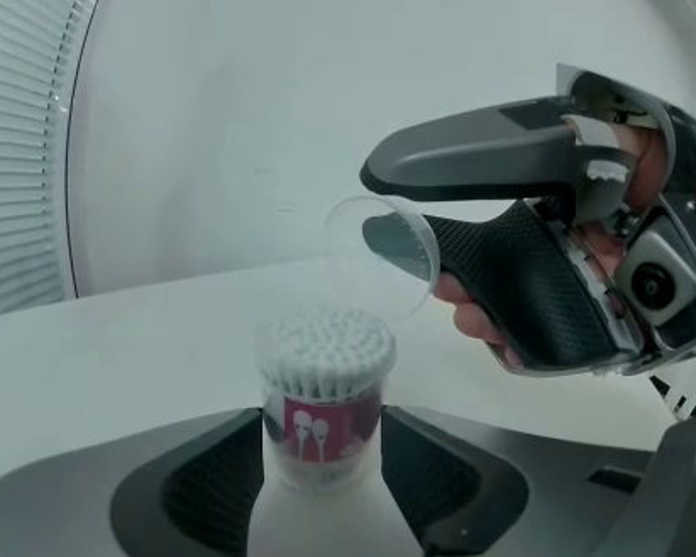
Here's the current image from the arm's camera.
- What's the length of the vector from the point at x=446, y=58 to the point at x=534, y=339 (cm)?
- 81.7cm.
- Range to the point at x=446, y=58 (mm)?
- 563mm.
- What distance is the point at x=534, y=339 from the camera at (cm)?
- 9.1cm.
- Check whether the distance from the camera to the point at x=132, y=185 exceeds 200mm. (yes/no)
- Yes.
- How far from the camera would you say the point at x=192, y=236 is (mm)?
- 597mm.
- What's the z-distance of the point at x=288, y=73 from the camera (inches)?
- 21.2in.
